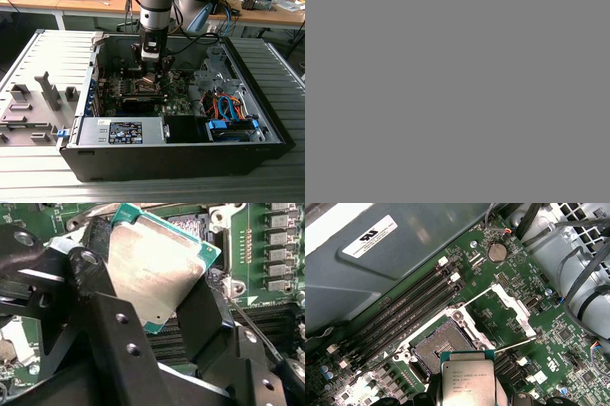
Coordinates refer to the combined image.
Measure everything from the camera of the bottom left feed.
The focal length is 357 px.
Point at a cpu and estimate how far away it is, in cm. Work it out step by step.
Location: (157, 263)
Endpoints: (110, 234), (187, 293)
Apparent span = √((187 − 110)² + (293 − 234)²) = 97 px
Real span ≈ 3.9 cm
Distance from the camera = focal length × real span ÷ apparent span = 357 × 3.9 ÷ 97 = 14.4 cm
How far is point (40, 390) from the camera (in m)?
0.07
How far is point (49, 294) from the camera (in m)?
0.11
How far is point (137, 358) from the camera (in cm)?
8.0
